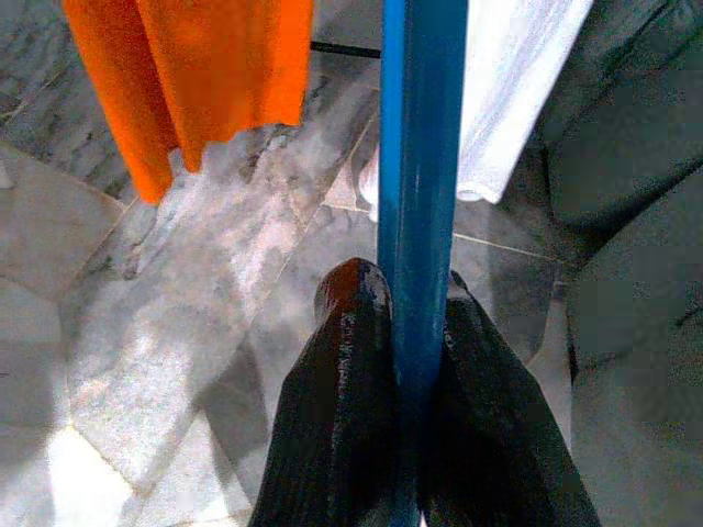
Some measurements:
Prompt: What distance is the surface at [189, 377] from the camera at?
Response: Around 69.9 cm

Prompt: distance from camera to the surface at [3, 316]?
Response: Around 70.1 cm

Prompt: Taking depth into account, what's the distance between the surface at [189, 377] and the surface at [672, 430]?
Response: Around 64.6 cm

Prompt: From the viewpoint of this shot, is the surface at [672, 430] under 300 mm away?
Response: Nope

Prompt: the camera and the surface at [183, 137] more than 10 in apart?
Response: Yep

